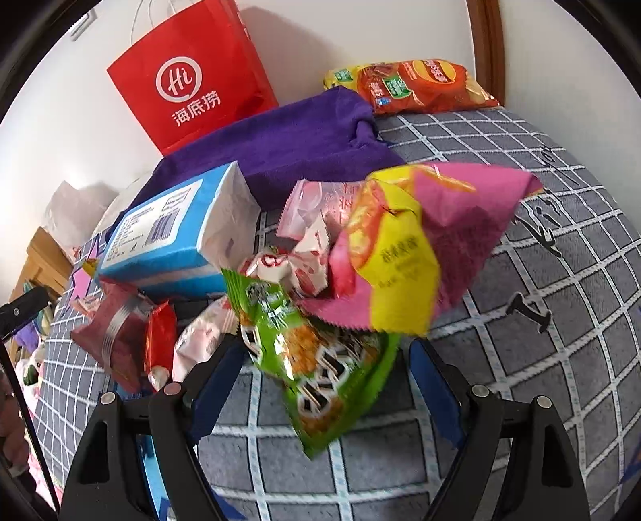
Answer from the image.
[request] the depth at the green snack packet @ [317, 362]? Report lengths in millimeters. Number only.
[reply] 84
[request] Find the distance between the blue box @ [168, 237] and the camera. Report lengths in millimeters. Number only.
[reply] 138
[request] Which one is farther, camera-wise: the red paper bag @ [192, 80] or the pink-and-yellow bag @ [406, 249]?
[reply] red paper bag
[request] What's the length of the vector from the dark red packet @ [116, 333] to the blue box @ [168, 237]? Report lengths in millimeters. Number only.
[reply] 80
